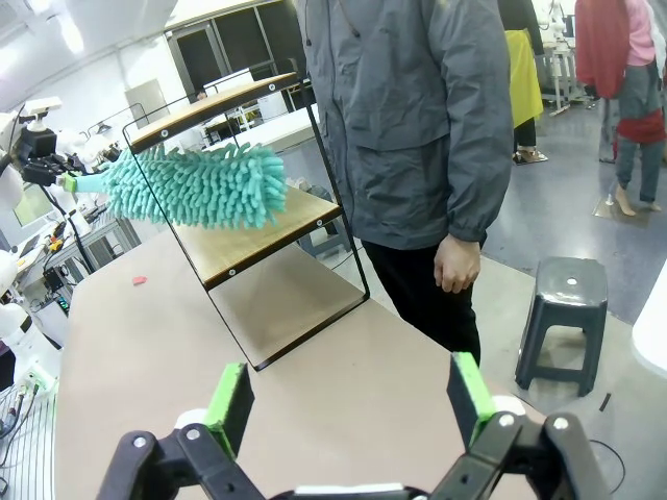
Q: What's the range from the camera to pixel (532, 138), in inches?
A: 107.4 in
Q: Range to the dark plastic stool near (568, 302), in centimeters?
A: 97.6 cm
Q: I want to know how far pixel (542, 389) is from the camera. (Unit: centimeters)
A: 111.4 cm
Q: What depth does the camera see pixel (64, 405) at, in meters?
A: 0.542 m
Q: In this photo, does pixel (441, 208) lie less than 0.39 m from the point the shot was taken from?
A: No
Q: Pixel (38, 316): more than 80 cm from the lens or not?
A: Yes
